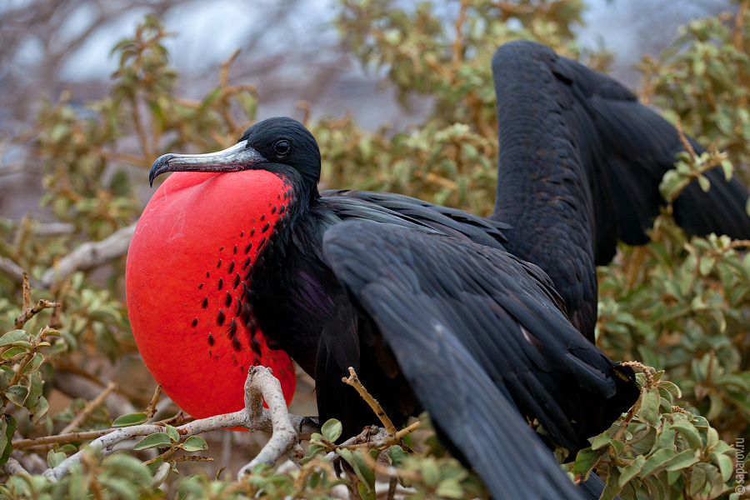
The depth of the tree branch @ x=222, y=422 is 0.986 m.
Relative to the camera, point x=358, y=411 sits at a depth of 1.134 m.
Comparing how far point x=488, y=353 and point x=292, y=157 are from the camera, the nearer is point x=488, y=353.
The range from the camera to point x=334, y=360 is 1.093 m.
The tree branch @ x=222, y=422 lies at a distance from point x=292, y=157 of about 0.331 m.
Point x=488, y=353 lies at a distance from point x=334, y=360 of about 0.196 m.
